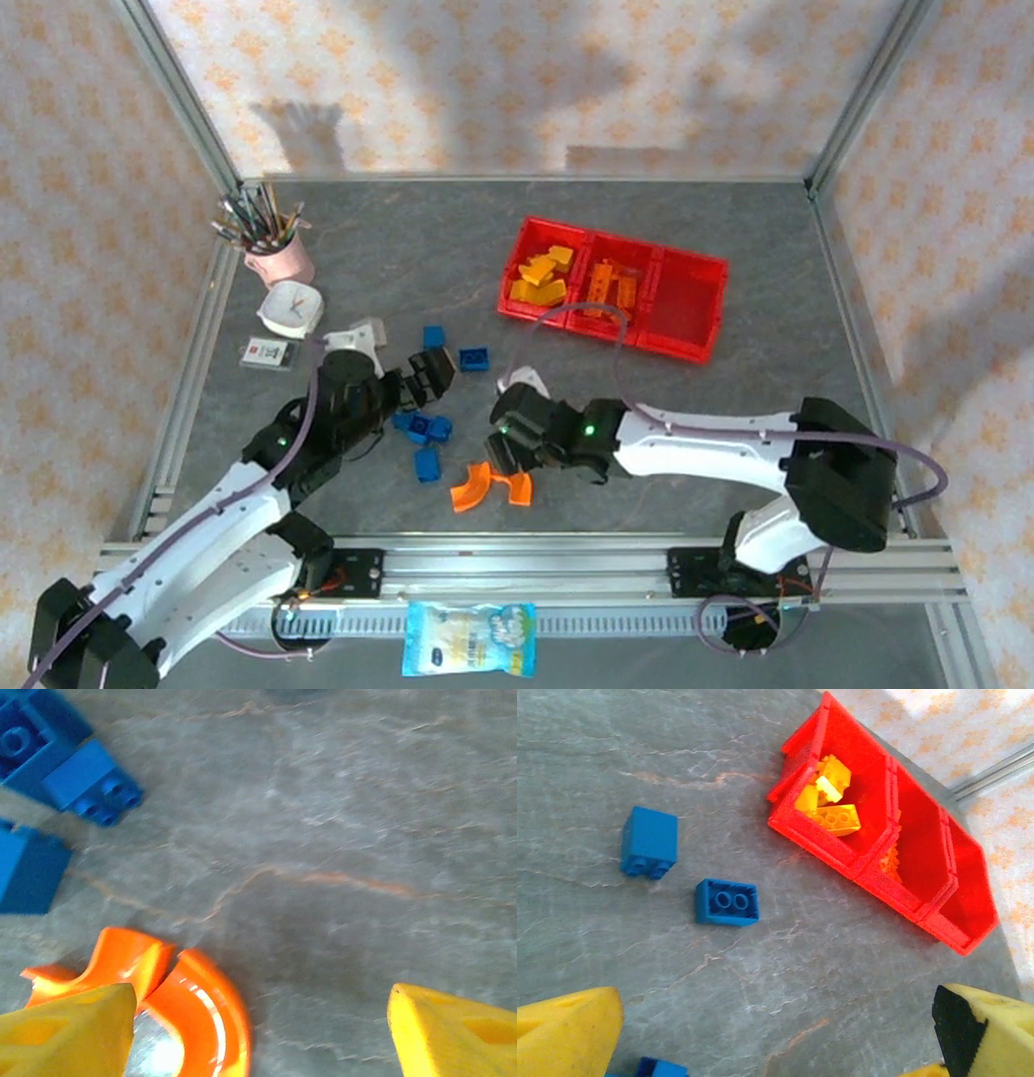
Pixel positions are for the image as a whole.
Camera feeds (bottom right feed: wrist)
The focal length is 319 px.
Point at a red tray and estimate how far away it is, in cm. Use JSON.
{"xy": [824, 847], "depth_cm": 33.0}
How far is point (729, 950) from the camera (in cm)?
26.4
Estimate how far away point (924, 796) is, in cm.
44.4
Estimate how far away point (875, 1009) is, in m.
0.345
